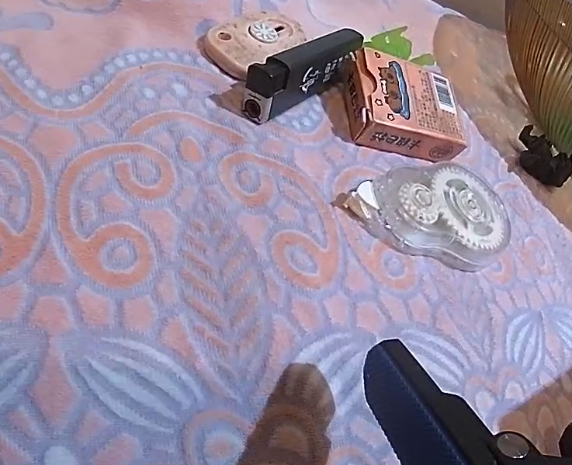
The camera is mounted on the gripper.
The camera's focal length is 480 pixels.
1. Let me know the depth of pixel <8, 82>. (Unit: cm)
14.9 centimetres
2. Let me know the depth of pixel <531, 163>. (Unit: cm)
25.1 centimetres
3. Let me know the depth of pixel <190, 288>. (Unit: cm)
13.3 centimetres
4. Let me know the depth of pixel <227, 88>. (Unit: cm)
19.3 centimetres
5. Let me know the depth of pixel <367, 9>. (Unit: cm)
29.5 centimetres
